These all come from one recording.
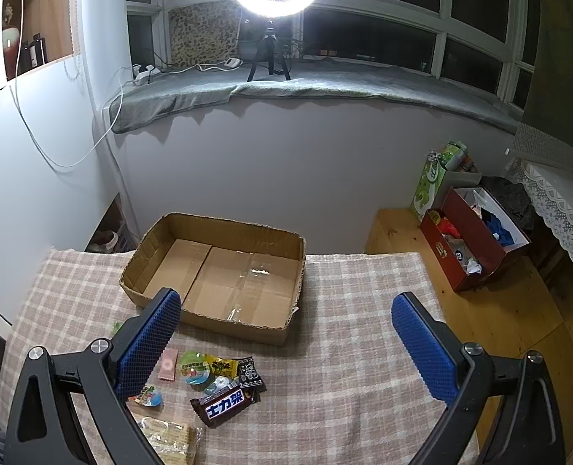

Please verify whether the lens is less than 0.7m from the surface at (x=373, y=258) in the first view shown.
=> yes
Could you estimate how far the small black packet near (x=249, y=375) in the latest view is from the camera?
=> 0.293m
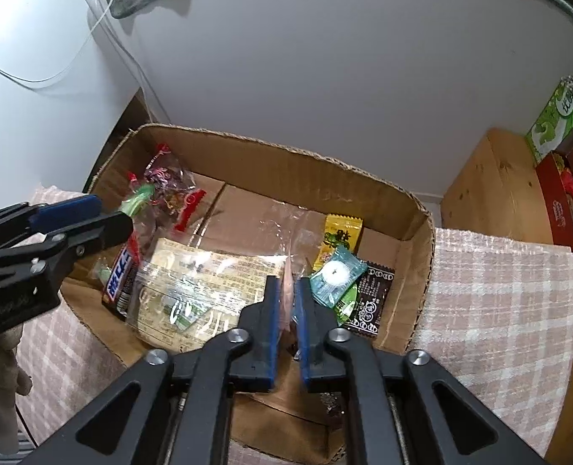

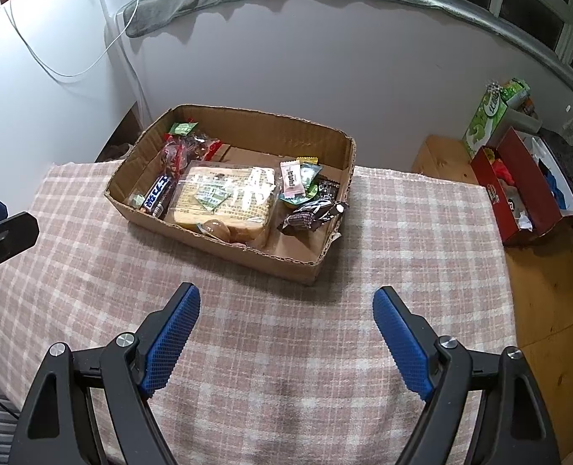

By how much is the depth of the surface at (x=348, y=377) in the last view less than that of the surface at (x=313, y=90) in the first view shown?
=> 0.420m
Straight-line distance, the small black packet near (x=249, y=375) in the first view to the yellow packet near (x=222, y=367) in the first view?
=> 0.037m
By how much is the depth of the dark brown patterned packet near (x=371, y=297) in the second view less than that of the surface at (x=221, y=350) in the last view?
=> 0.060m
